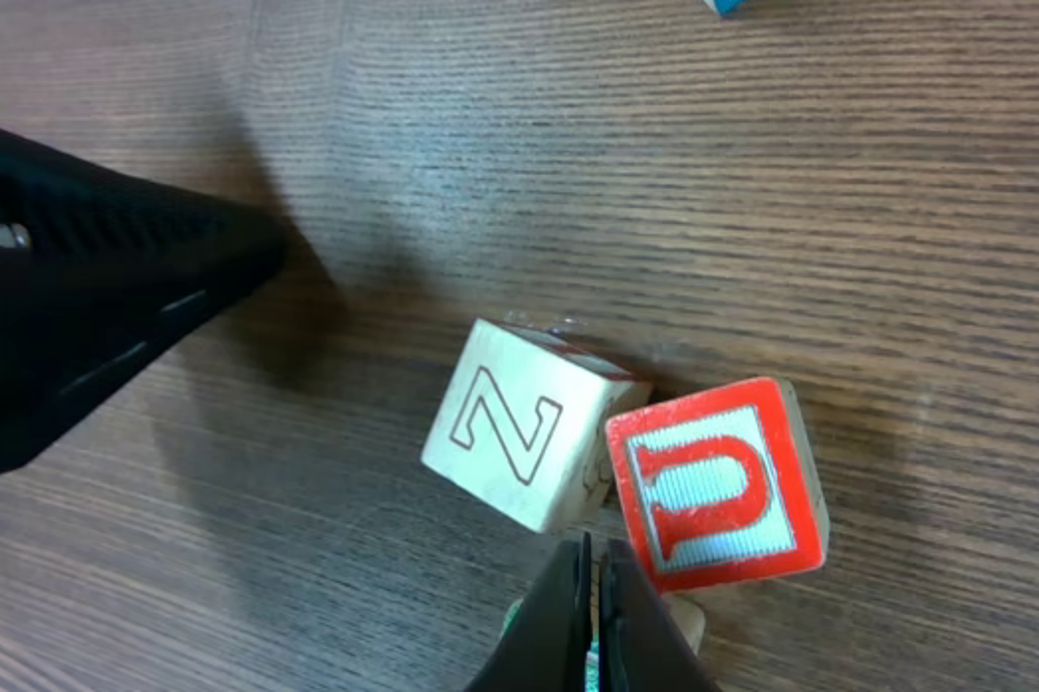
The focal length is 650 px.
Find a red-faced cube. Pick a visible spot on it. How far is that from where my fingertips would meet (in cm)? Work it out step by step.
Where the fingertips would meet: at (591, 570), depth ≈ 9.5 cm
Red-faced cube: at (724, 506), depth ≈ 9.9 cm
Ahead = object depth - fingertip depth = 9.9 - 9.5 = 0.4 cm
Right of the fingertips ≈ 2.1 cm
Down from the fingertips ≈ -0.8 cm
Distance = √(ahead² + right² + down²) = √(0.4² + 2.1² + (-0.8)²) = 2.3 cm
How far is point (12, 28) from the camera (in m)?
0.236
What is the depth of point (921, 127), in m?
0.121
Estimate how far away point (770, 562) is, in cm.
9.6
